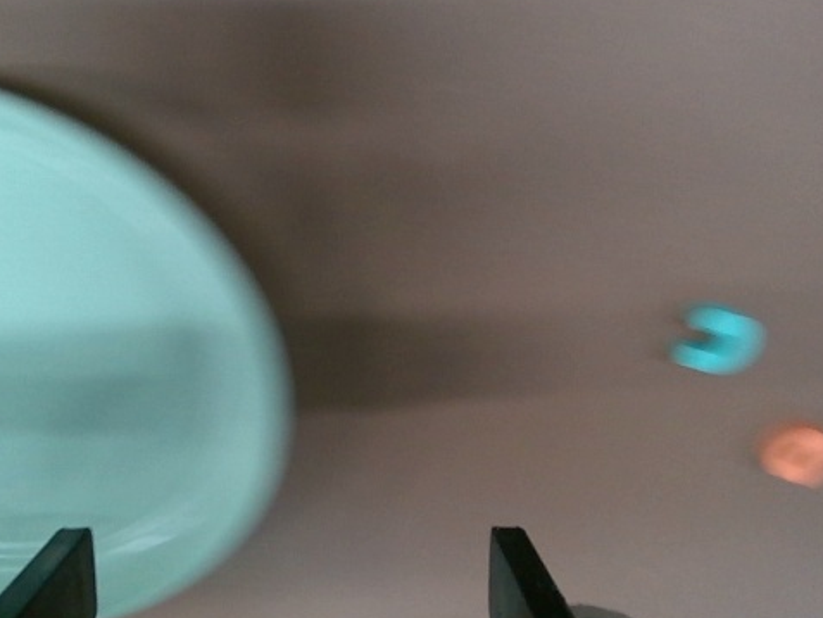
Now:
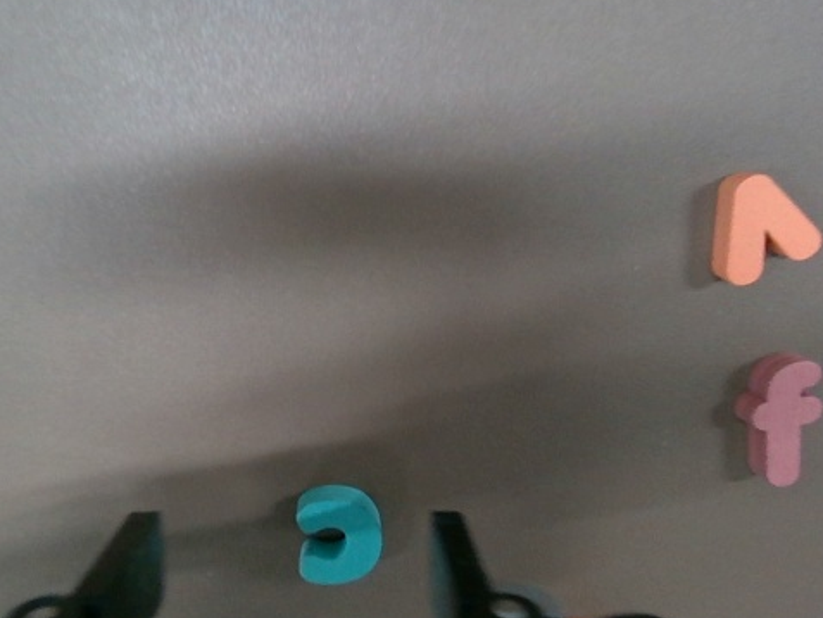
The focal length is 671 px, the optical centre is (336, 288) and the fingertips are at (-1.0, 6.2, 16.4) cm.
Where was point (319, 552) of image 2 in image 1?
[701, 346]
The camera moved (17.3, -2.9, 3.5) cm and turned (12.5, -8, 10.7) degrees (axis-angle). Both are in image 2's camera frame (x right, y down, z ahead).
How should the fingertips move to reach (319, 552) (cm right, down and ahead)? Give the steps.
Match in image 1: (701, 346)
Lens distortion: small
Without the rotation = (701, 346) rotated by (-12.5, 8, -10.7) degrees = (869, 422)
Shift in x = 869 - 319 = 550 px
Pixels from centre = 869 - 336 = 533 px
Depth = (focal length · move right - pixels from centre · move ahead) / shift = (671 · 17.3 - 533 · 3.5) / 550 = (11608.3 - 1865.5) / 550 = 9742.8 / 550 = 17.7 cm
Right of the camera = (x - centre x) · depth / focal length = (319 - 336) · 17.7 / 671 = -0.4 cm
Down from the camera = (y - centre y) · depth / focal length = (552 - 288) · 17.7 / 671 = 7.0 cm
Offset = (right, down, depth) - fingertips = (-0.4, 7.0, 17.7) - (-1.0, 6.2, 16.4) = (0.6, 0.8, 1.3) cm
Is that point where the fingertips would close? maybe
